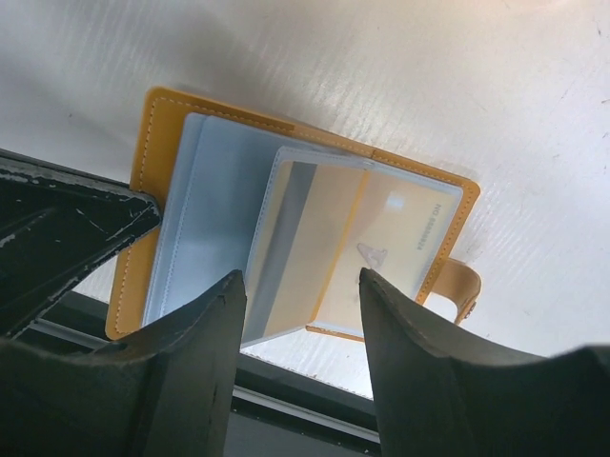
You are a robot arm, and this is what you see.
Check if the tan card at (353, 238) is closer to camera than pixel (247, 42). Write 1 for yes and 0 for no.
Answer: 0
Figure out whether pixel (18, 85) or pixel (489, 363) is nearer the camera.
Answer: pixel (489, 363)
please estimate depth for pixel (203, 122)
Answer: around 0.126 m
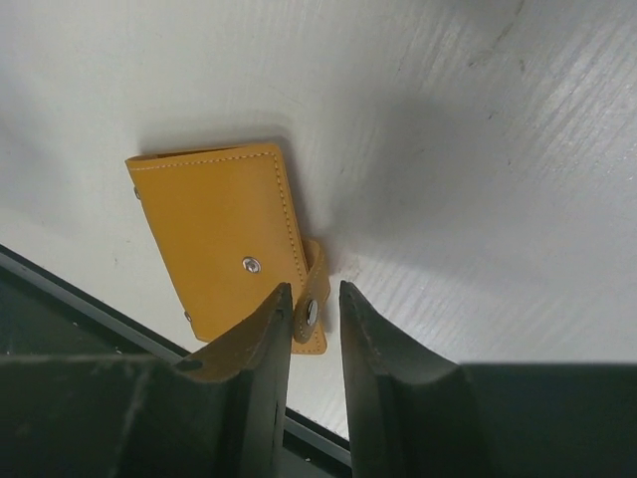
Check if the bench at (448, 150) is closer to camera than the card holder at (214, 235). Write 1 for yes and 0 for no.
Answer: 1
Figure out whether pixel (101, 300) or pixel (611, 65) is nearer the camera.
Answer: pixel (611, 65)
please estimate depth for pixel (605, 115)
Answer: around 0.127 m
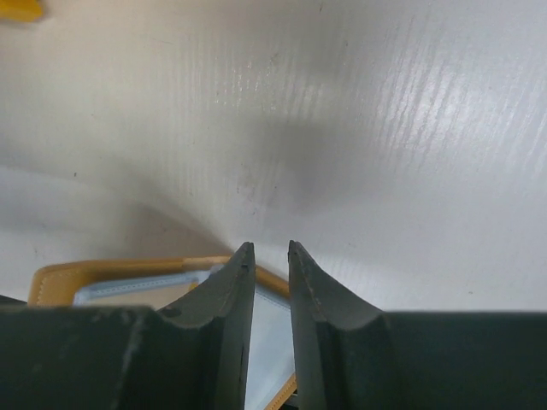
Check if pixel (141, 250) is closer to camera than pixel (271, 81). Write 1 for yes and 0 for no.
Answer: 0
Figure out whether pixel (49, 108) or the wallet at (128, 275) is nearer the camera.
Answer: the wallet at (128, 275)
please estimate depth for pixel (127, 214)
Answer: around 0.189 m
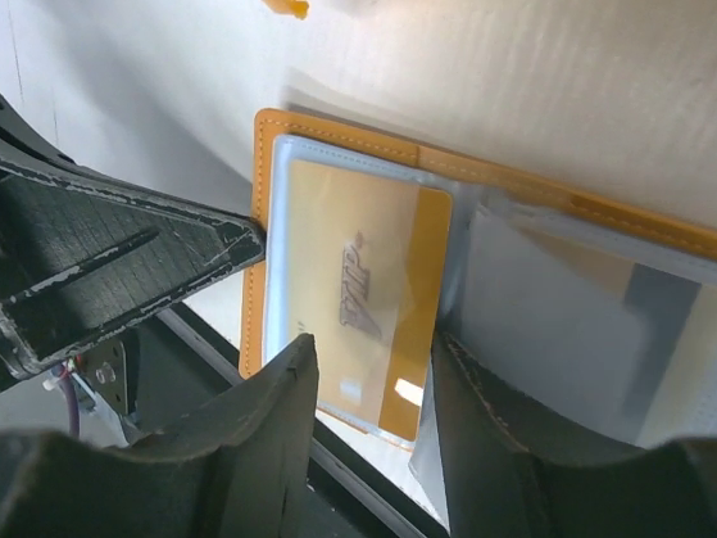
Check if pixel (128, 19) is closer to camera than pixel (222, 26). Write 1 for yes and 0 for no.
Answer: 0
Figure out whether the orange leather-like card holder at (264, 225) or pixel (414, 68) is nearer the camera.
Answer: pixel (414, 68)
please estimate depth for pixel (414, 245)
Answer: around 0.151 m
